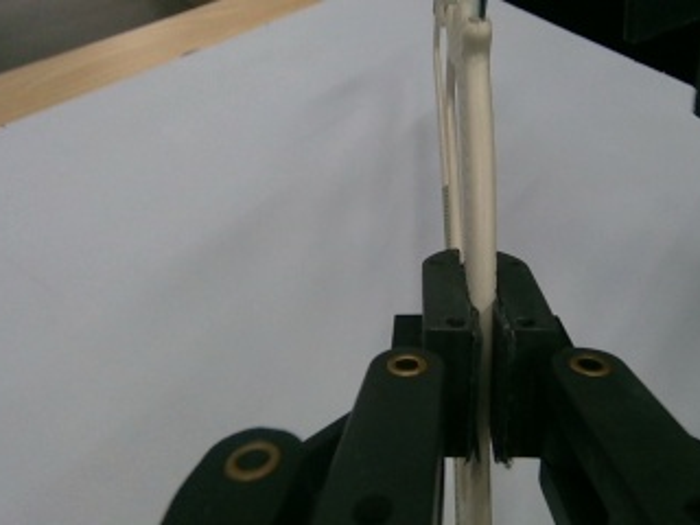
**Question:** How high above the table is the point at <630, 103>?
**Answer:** Around 0 cm

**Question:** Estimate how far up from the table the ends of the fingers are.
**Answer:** Around 11 cm

